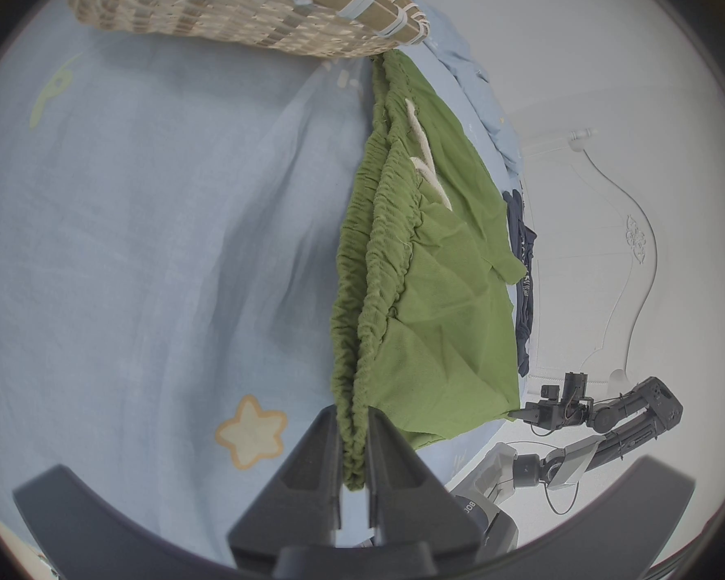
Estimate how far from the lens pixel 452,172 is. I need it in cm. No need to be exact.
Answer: 19 cm
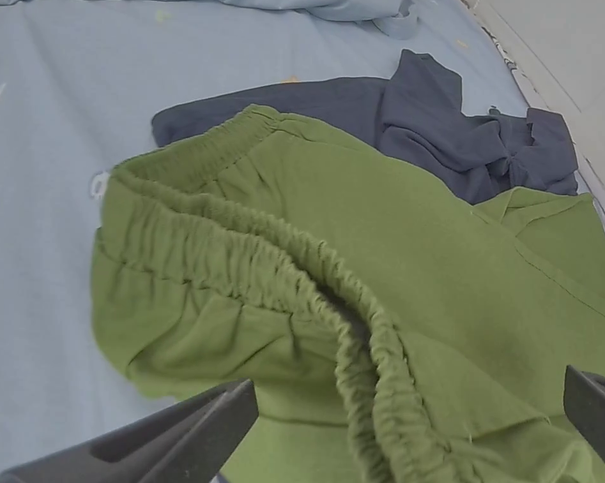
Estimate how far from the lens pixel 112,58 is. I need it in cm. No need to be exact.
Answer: 31 cm
